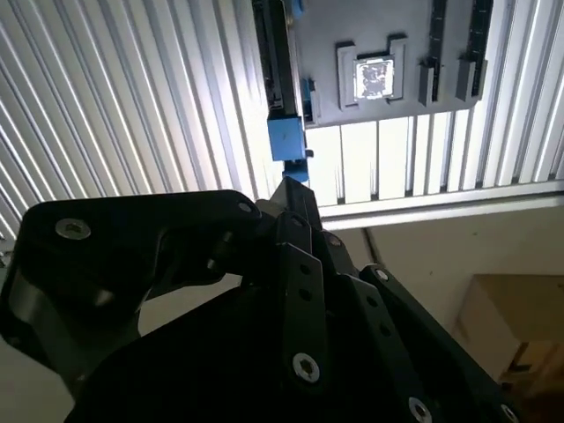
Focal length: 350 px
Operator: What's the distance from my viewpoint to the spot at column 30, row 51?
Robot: about 0.329 m
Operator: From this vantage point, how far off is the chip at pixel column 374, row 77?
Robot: about 0.318 m
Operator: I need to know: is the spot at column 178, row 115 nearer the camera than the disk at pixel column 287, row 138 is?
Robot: no
